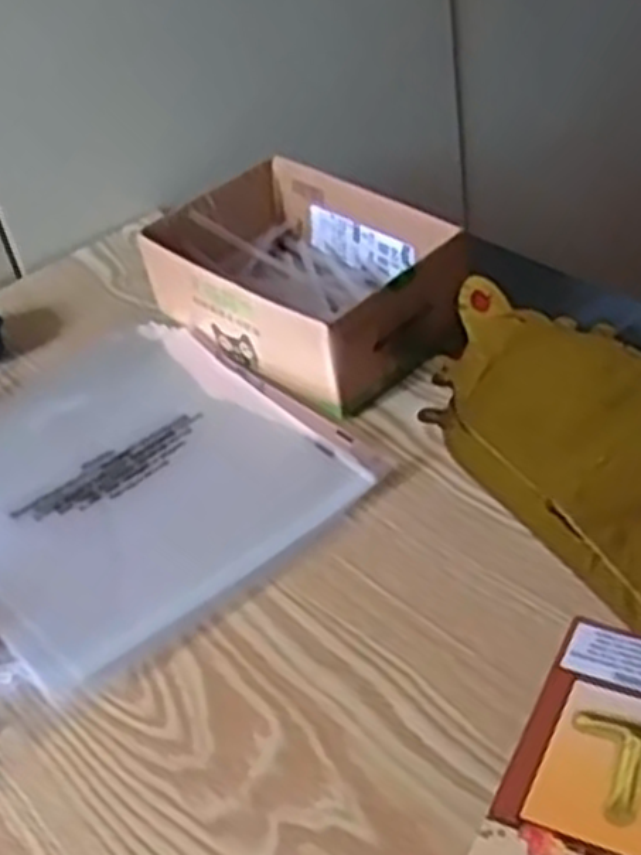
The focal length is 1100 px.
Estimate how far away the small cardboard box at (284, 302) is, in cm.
72.0
